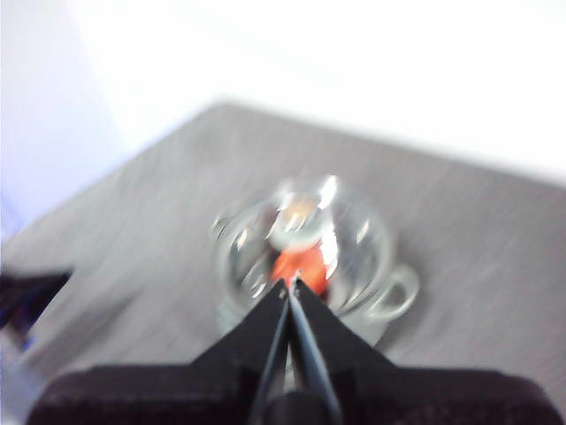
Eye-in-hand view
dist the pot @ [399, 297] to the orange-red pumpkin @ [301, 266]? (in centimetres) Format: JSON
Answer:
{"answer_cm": 13}
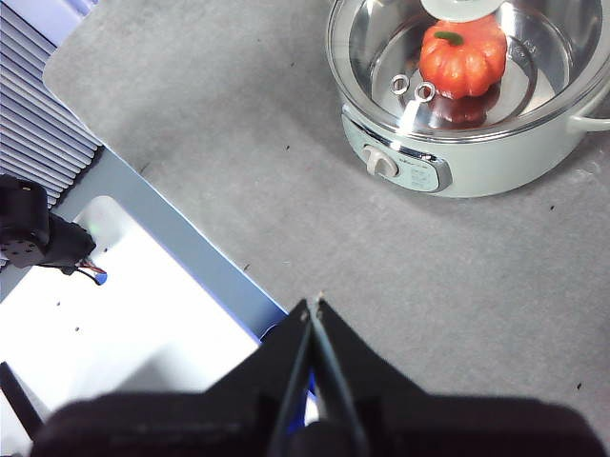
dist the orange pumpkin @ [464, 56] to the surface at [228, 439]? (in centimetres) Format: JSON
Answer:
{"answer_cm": 40}
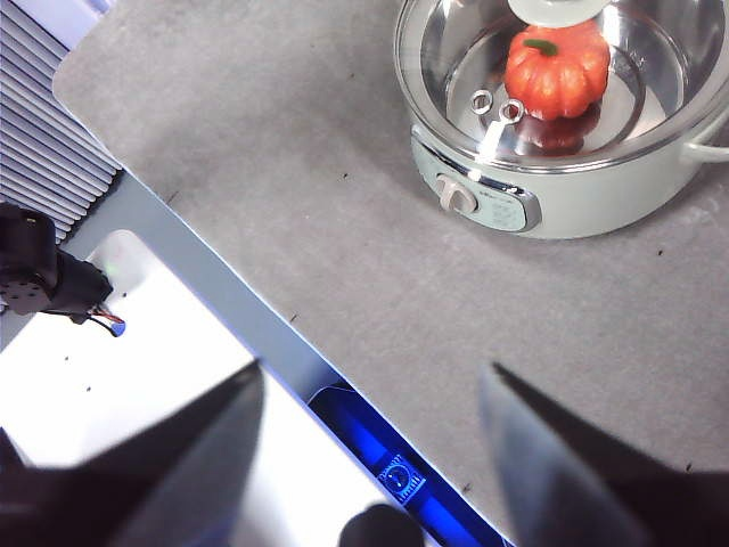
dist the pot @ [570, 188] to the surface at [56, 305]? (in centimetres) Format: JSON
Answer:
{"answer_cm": 48}
